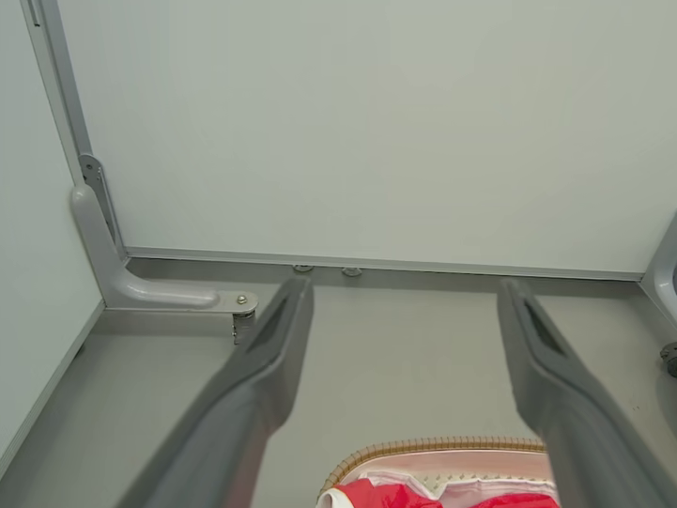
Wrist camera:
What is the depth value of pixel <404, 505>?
42.2 cm
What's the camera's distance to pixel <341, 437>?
60.2 cm
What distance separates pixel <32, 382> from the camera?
52.6 cm
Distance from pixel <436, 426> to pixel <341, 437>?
13.1 cm
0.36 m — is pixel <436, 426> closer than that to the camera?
nope
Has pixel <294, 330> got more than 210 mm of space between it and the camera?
nope
